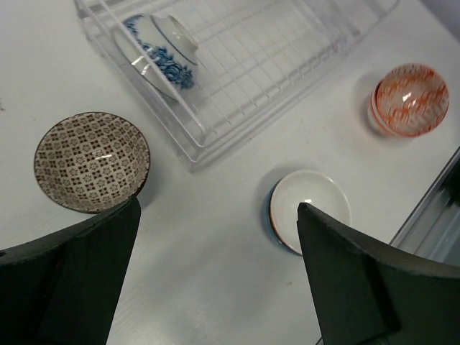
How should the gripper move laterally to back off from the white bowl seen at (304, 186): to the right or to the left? Left
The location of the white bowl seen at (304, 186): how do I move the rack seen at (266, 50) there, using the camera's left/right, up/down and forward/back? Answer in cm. Right: 4.1 centimetres, down: 24.1 centimetres, back: 10.1 centimetres
